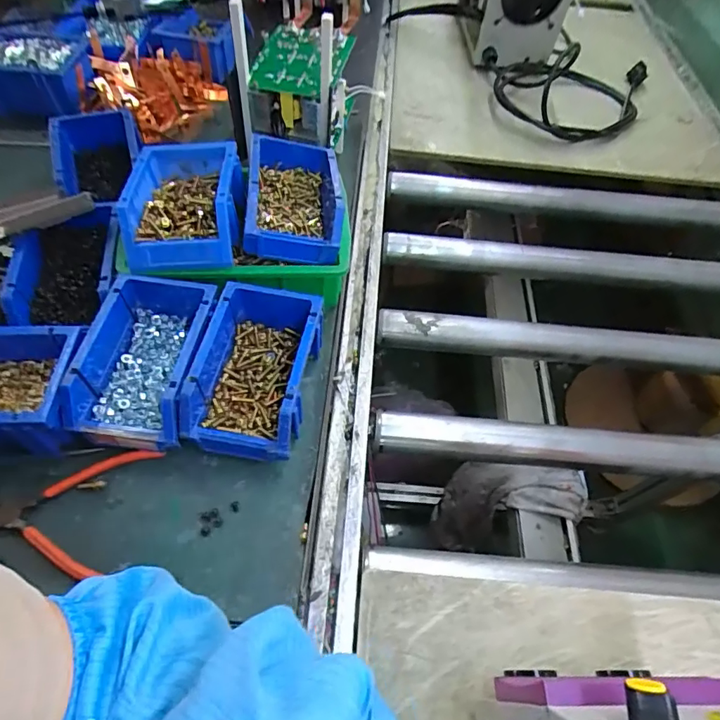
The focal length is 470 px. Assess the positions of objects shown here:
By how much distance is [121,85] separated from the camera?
0.759 meters

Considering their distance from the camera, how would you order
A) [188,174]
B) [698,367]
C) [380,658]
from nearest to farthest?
1. [380,658]
2. [188,174]
3. [698,367]

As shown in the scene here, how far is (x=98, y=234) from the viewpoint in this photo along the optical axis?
0.546m

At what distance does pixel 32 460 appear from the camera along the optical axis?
43.0 cm

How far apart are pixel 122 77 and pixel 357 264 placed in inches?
20.35

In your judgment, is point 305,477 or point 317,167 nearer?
point 305,477

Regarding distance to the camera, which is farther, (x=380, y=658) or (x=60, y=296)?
(x=60, y=296)

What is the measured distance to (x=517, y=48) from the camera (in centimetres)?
88.0

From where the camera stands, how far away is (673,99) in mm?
909

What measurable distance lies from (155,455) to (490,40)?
0.931m

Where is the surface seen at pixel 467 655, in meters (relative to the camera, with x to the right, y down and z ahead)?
(0.089, 0.245, 0.391)

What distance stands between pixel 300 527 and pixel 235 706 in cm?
22.8

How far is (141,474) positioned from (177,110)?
616 mm

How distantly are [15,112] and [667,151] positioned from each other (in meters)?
1.051

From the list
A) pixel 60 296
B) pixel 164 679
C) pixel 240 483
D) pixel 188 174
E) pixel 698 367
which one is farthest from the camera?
pixel 698 367

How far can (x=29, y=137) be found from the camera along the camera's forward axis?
0.696 meters

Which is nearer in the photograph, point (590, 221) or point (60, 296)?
point (60, 296)

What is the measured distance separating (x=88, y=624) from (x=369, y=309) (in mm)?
420

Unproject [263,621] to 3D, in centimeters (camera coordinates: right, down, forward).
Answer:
(-5.0, 13.5, 24.5)

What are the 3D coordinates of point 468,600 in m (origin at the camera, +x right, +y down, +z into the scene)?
(0.095, 0.210, 0.413)

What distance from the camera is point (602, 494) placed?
114.6 cm

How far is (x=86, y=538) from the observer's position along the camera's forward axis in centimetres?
40.1

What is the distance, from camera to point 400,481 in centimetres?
111.8
